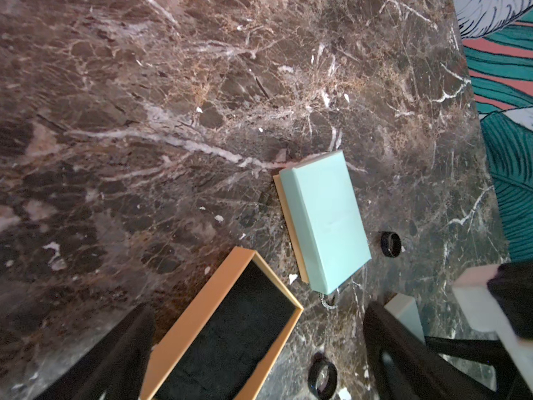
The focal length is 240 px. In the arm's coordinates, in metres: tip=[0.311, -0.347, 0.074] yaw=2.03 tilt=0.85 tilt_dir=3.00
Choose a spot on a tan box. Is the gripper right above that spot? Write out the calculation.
Tan box: pixel (167, 354)
Spot straight below the gripper: (215, 292)
Offset right in the image: about -0.022 m
Offset up in the image: about -0.022 m
Image right, in the arm's axes = (cos(yaw), sin(yaw)) = (cos(2.03), sin(2.03)) = (-0.443, 0.896)
Image up, in the arm's axes = (-sin(yaw), cos(yaw)) = (-0.896, -0.443)
Move = offset right * image right + offset up * image up = -0.022 * (-0.443, 0.896) + (-0.022) * (-0.896, -0.443) = (0.029, -0.010) m
New position = tip + move = (0.311, -0.347) + (0.029, -0.010) = (0.340, -0.357) m
Length of the move = sqrt(0.029^2 + (-0.010)^2) = 0.031 m
Lined up (within 0.02 m)? 0.031 >= 0.02, so no
